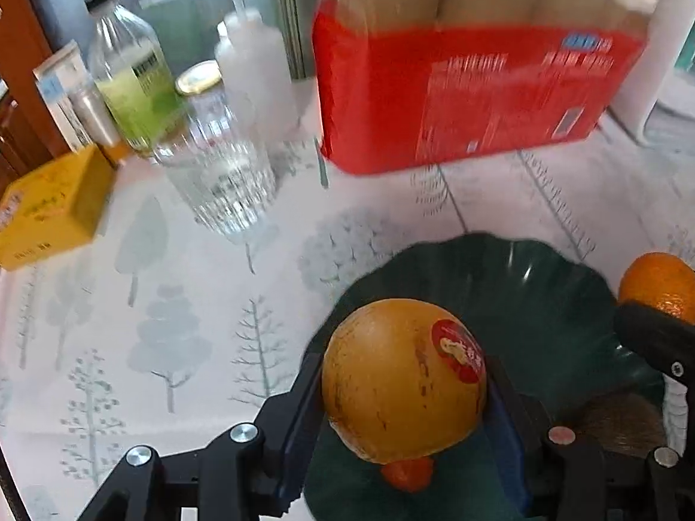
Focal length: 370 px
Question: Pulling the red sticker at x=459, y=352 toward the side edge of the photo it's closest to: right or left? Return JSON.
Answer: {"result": "right"}

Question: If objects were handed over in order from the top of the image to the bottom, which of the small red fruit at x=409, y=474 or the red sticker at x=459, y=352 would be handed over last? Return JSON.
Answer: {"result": "the small red fruit"}

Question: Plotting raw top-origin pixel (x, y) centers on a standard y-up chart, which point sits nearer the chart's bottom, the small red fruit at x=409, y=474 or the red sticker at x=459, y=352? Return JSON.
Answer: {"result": "the red sticker"}

